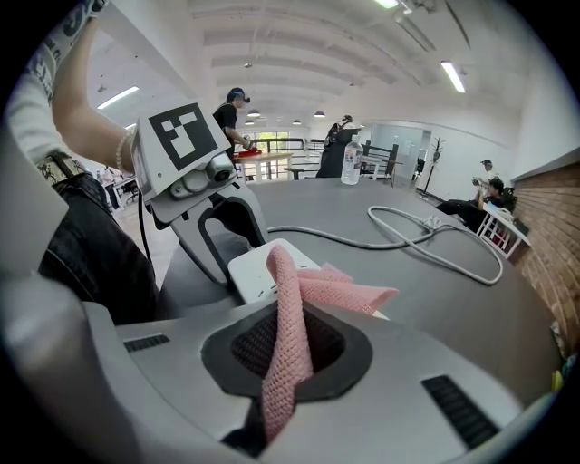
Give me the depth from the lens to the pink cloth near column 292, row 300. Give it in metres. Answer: About 0.085 metres.
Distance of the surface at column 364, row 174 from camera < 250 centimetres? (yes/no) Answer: No.
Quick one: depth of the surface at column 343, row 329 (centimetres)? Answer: About 6.0 centimetres.
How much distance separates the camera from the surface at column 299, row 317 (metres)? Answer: About 0.076 metres.
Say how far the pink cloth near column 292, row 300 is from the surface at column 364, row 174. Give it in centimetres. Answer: About 501.5 centimetres.
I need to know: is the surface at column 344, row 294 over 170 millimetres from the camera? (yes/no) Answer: No.
